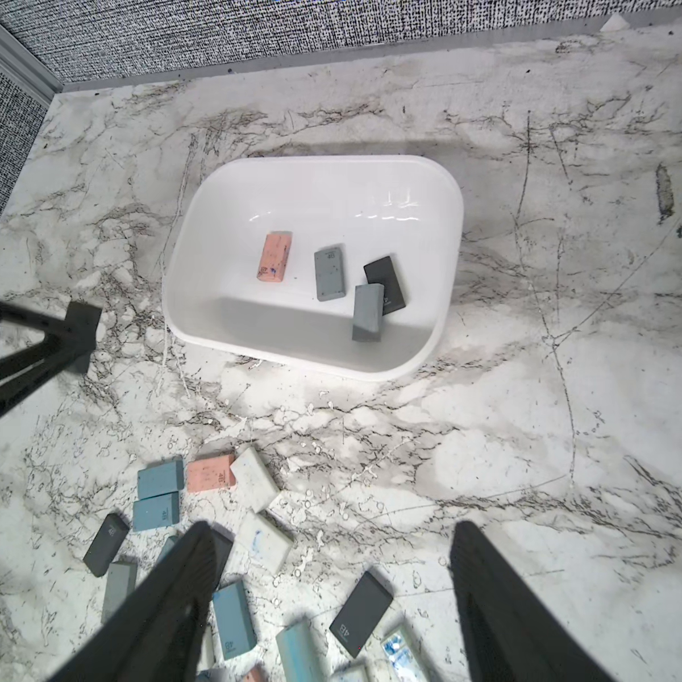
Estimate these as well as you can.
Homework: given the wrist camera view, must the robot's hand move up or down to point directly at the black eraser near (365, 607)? down
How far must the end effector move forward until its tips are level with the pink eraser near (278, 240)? about 32.1 cm
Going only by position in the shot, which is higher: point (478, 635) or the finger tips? the finger tips
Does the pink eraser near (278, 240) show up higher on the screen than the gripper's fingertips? yes
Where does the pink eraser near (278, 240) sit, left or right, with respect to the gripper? left
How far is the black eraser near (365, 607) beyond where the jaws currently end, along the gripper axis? about 9.9 cm
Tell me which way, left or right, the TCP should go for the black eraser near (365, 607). right
